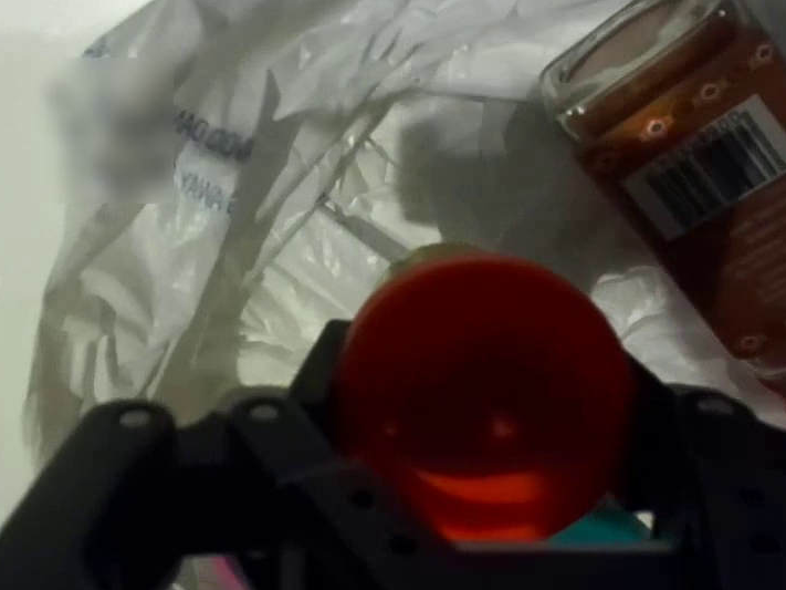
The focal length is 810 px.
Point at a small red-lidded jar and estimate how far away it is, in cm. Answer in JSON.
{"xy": [482, 380], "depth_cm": 13.9}
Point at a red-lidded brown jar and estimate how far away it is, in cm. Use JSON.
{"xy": [758, 214], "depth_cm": 16.5}
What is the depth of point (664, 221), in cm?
17.1
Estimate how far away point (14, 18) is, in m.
0.230
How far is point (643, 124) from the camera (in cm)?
16.4
